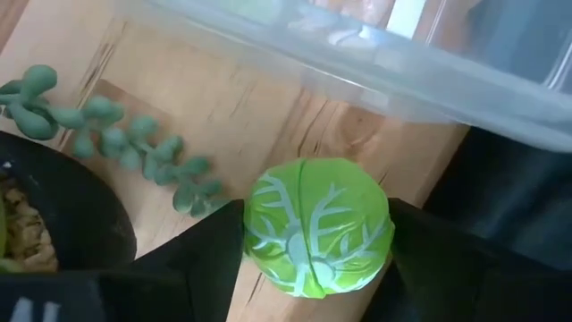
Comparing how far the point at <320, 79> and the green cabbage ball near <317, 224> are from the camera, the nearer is the green cabbage ball near <317, 224>.
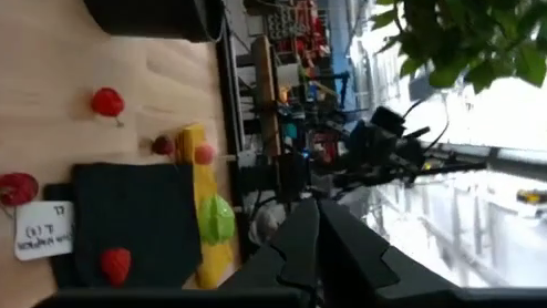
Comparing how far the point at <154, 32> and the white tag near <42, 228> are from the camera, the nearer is the white tag near <42, 228>.
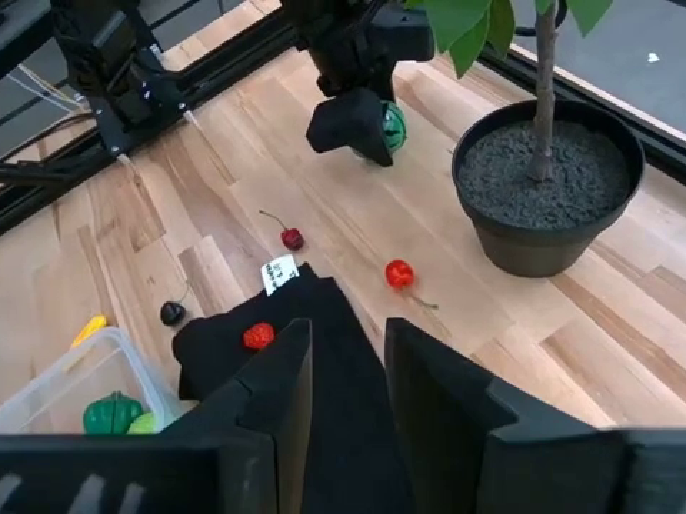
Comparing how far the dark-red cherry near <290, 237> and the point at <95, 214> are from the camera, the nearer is the dark-red cherry near <290, 237>.
